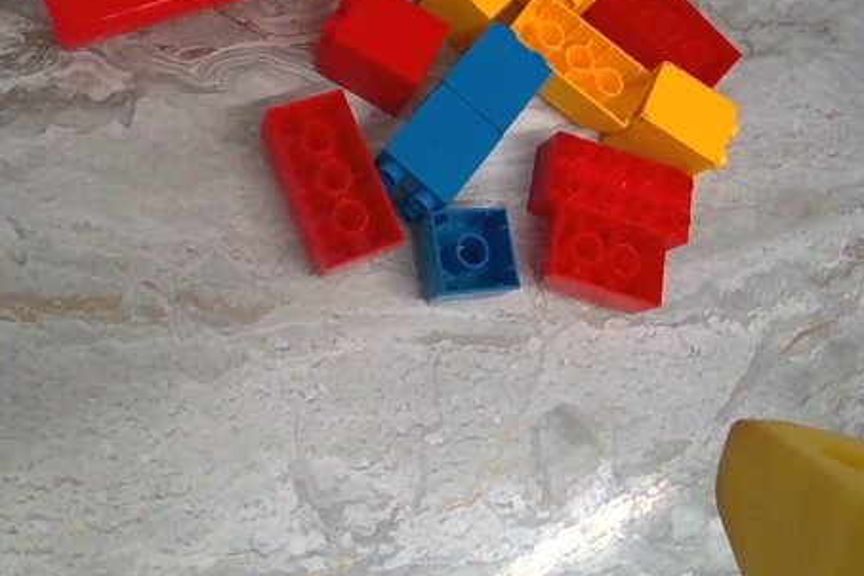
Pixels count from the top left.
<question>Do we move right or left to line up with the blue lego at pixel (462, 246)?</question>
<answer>Easy: right.</answer>
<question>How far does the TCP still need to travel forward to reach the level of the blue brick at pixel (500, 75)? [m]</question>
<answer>That'd be 0.218 m.</answer>
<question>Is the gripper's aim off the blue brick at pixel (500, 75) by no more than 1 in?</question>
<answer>No.</answer>
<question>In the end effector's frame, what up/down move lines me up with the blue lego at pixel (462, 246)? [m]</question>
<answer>The TCP, moving up or down in the tool frame to center on the blue lego at pixel (462, 246), needs to go 0.075 m down.</answer>
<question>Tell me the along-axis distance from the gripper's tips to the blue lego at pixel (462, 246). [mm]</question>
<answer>The blue lego at pixel (462, 246) is 184 mm ahead.</answer>
